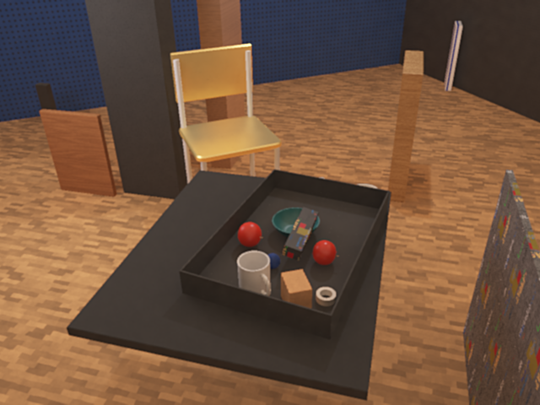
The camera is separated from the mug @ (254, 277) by 1.19 m.
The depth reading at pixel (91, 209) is 2.76 m.
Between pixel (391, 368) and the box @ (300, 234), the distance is 0.78 m.
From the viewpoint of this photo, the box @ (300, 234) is 1.33 m away.
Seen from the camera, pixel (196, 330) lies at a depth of 1.14 m.
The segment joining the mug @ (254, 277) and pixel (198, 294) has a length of 0.16 m.
